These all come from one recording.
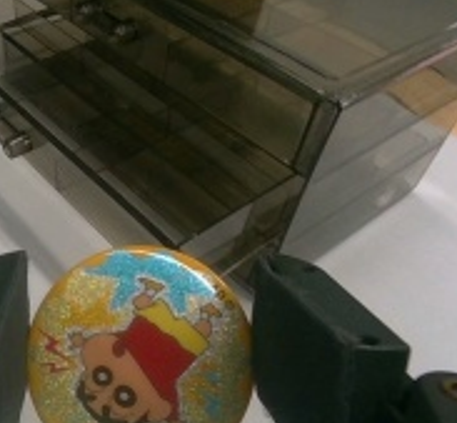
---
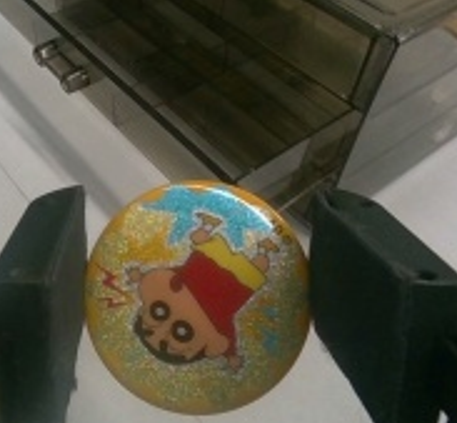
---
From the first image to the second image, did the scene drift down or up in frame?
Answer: up
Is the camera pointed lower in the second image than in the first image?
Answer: yes
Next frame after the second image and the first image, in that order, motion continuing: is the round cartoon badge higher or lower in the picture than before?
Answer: lower
